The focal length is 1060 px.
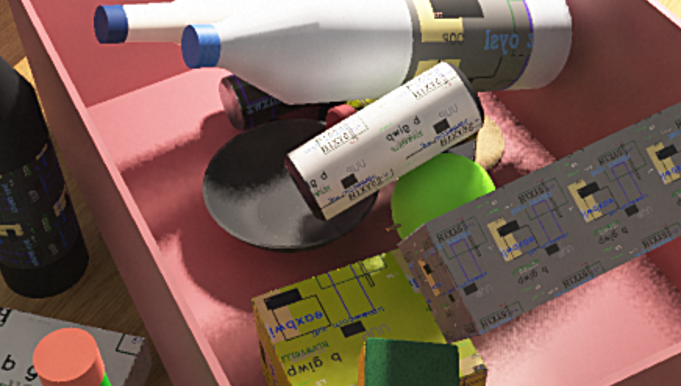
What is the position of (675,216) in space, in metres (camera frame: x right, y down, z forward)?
(0.197, 0.014, 0.640)

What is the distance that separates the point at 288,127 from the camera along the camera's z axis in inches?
37.67

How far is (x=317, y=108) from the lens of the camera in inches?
40.40

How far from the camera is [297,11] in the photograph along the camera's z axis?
0.733m

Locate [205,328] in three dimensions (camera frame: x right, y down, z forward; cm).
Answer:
(-11.0, 11.0, 85.2)

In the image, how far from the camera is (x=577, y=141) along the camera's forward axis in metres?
0.924

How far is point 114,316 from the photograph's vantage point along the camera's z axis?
0.866 meters

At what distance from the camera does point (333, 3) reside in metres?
0.743

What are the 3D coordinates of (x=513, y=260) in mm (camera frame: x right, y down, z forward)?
(99, 39, 619)

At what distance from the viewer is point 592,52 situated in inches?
33.66

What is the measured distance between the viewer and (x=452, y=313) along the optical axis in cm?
63.7

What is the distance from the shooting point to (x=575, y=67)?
2.905 feet
